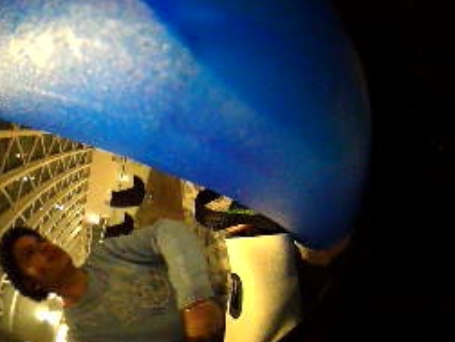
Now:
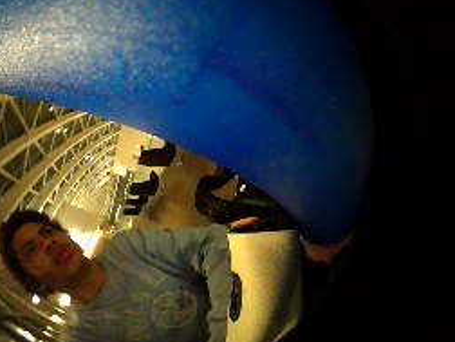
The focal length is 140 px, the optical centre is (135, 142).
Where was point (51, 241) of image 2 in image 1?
[46, 245]
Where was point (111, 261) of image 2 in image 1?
[90, 265]
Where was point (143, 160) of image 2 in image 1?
[115, 201]
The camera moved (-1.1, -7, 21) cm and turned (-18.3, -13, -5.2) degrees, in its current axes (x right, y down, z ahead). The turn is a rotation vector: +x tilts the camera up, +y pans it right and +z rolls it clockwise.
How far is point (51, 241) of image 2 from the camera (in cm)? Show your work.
Match in image 1: (46, 245)
Lens distortion: too large to triangulate
Depth by eye ≈ 27.6 cm
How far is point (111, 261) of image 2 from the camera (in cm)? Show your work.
Match in image 1: (90, 265)
Lens distortion: too large to triangulate
Depth by eye ≈ 34.8 cm
